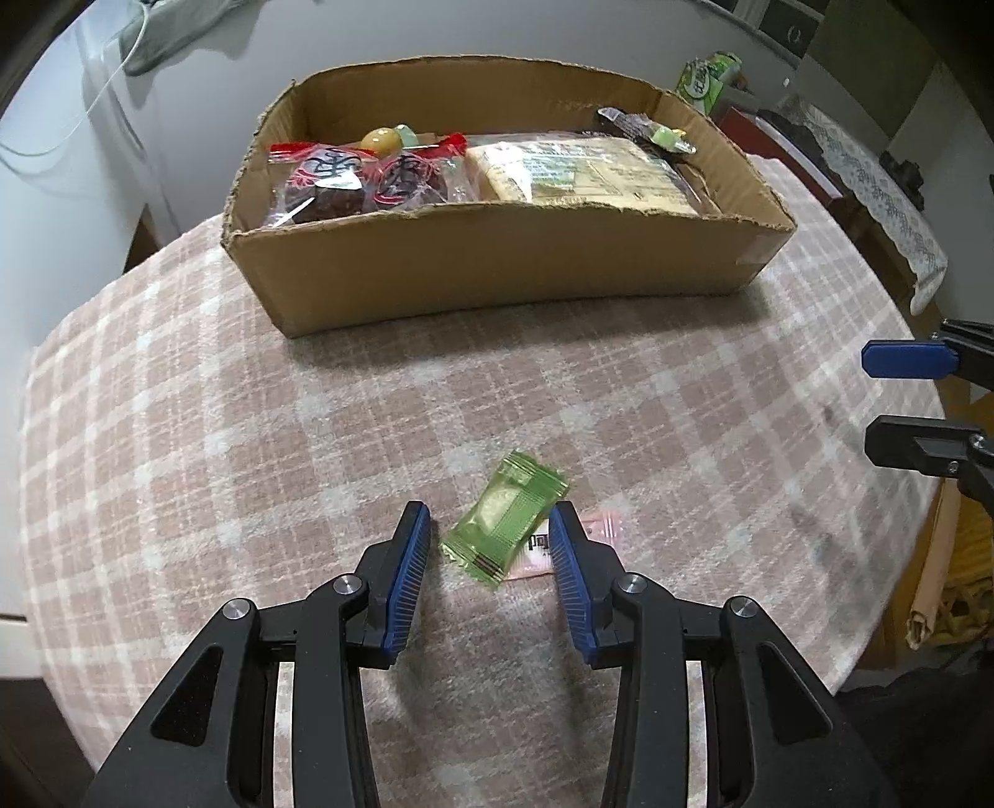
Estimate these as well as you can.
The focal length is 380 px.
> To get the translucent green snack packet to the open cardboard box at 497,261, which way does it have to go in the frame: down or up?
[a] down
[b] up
b
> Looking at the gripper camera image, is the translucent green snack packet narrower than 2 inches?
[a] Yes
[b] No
a
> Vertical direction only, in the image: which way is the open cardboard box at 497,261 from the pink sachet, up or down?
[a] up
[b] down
a
